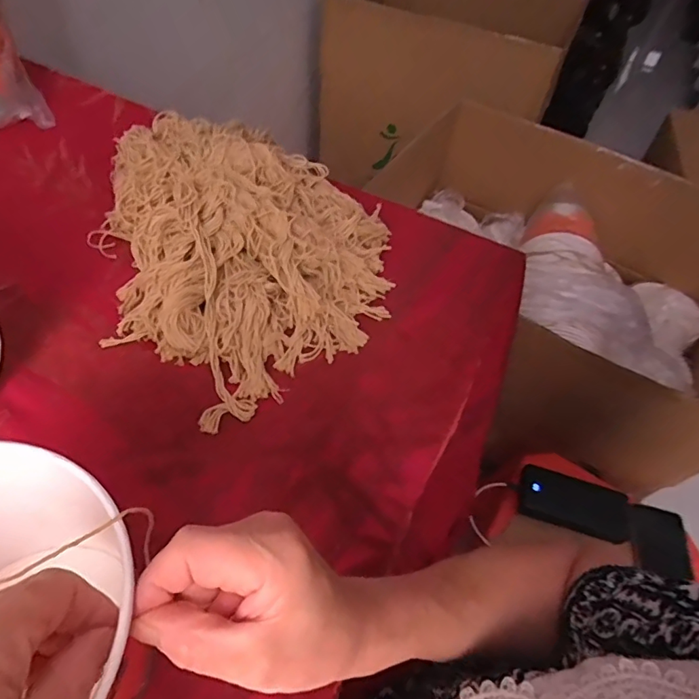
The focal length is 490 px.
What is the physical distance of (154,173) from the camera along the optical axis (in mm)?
473

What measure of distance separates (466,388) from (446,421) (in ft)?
0.134

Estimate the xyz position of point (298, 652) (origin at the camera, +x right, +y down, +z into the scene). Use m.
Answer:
(-0.023, 0.136, 0.220)

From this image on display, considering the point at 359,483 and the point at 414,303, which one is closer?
the point at 359,483

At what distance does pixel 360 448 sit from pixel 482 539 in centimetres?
40.9

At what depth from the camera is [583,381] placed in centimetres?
70.2

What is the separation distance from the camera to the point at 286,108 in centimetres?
184.1

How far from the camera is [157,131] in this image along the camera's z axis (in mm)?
516

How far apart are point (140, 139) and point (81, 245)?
5.01 inches

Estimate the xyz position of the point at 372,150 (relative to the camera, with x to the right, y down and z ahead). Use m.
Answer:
(0.081, -0.685, 1.695)

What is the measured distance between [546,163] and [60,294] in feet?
3.294

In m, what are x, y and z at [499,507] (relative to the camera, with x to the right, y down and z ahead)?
(0.220, 0.232, 0.719)

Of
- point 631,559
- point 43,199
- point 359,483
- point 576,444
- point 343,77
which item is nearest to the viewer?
point 359,483

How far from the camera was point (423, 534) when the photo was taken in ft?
1.844

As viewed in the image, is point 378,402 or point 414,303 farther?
point 414,303

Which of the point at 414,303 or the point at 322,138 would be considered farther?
the point at 322,138

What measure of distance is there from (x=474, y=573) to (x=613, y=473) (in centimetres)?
61.4

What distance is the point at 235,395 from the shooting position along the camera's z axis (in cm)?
41.9

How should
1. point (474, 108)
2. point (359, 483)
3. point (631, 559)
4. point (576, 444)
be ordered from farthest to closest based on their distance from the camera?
point (474, 108) > point (576, 444) > point (631, 559) > point (359, 483)

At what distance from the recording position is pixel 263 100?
1866mm

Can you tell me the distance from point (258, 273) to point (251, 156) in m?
0.128

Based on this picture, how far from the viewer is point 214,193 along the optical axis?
46.5 cm

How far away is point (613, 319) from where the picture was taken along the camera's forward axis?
0.759 m
